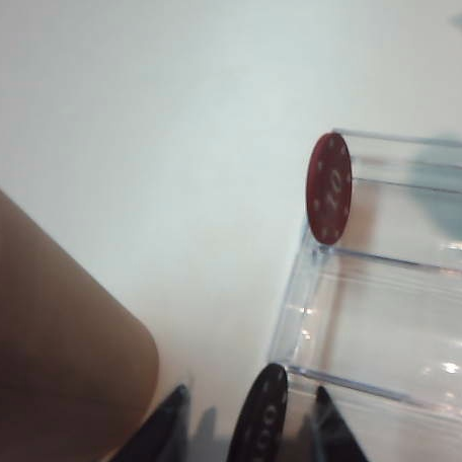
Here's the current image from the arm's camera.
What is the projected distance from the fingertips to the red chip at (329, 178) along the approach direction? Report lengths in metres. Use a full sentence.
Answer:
Depth-wise, along the approach, the red chip at (329, 178) lies in front of the fingers by 0.074 m.
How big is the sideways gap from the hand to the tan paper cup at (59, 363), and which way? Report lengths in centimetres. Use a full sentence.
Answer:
I need to move sideways to line up with the tan paper cup at (59, 363), and the move is 4.0 cm left.
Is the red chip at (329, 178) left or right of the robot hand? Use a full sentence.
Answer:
In this image, the red chip at (329, 178) sits on the gripper's right.
